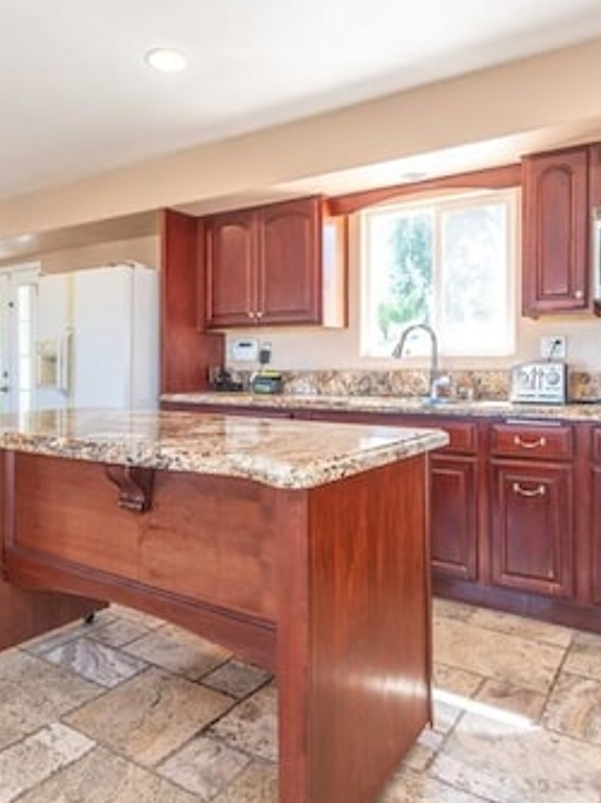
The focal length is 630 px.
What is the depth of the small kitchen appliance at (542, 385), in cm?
311.5
